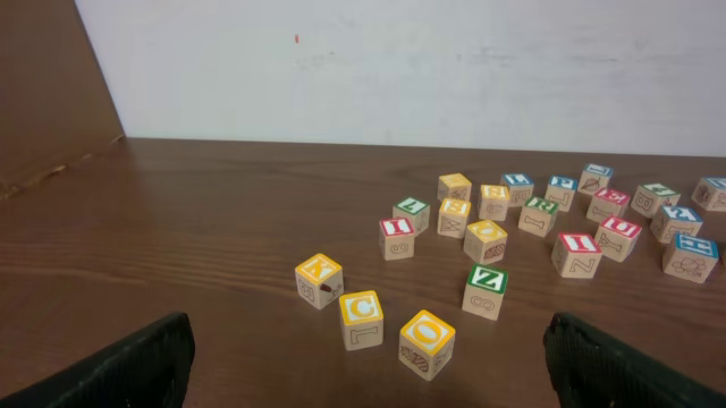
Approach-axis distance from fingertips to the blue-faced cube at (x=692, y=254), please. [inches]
~8.0 in
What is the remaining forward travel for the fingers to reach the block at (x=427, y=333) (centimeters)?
~12.1 cm
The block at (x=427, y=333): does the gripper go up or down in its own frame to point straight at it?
down
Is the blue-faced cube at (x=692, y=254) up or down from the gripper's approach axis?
down
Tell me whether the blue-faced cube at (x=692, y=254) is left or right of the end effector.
right
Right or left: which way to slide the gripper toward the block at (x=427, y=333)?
right
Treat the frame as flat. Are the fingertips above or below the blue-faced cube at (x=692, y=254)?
below
